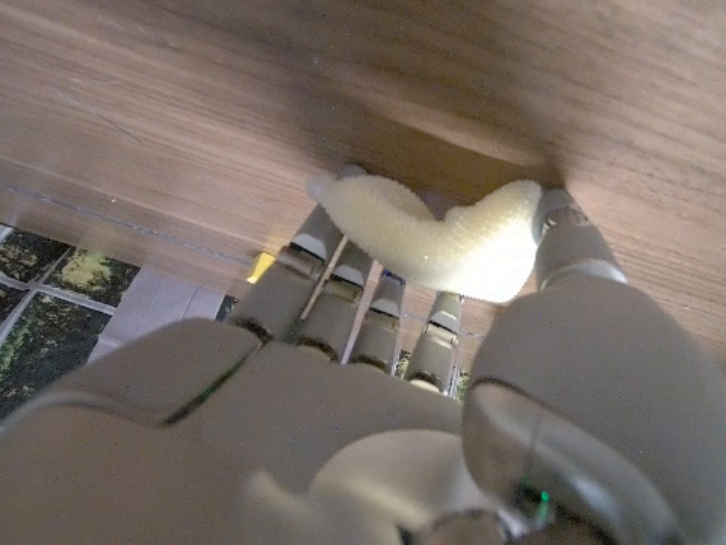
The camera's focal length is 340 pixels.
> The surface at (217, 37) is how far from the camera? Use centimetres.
13.3
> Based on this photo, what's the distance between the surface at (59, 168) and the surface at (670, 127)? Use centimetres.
41.3
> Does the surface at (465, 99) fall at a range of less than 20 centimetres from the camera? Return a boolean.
True
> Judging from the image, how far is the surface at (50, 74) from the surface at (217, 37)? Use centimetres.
11.9
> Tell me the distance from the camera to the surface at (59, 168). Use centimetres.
32.4
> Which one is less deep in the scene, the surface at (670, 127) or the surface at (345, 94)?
surface at (670, 127)
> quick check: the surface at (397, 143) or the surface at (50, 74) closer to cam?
surface at (397, 143)
